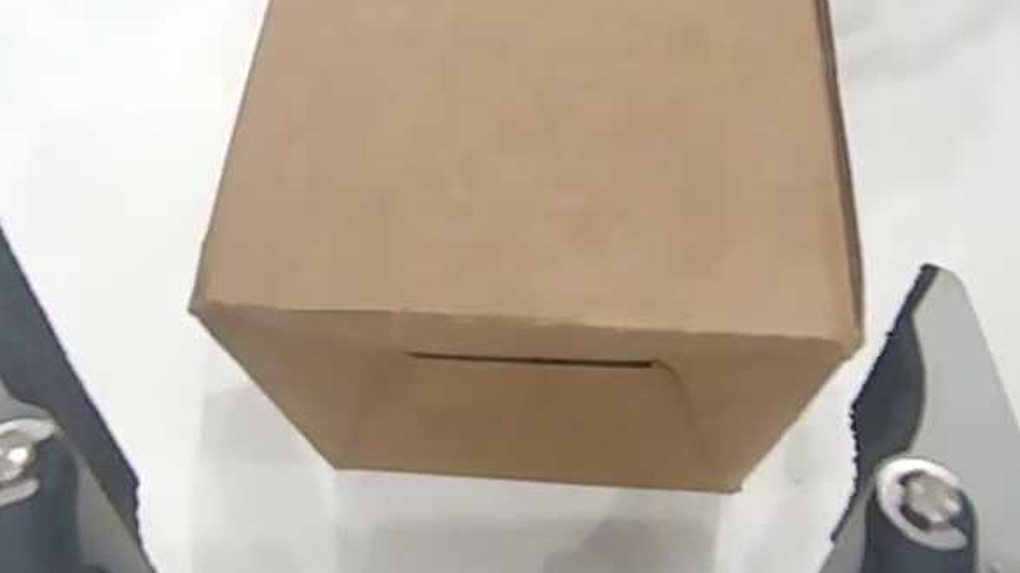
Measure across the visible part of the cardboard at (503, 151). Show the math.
Real size ≈ 8.0 cm
Opposite edges: (228, 157), (844, 145)
Size in the image = √((844 - 228)² + (157 - 145)²) = 616 px
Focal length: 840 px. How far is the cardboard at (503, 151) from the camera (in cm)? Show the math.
Depth = focal length · real size / size in the image = 840 · 8.0 / 616 = 10.9 cm
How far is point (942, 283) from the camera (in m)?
0.112
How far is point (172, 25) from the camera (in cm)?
23.6
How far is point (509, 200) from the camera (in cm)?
10.4
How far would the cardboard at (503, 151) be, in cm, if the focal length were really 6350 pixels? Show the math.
Depth = focal length · real size / size in the image = 6350 · 8.0 / 616 = 82.5 cm
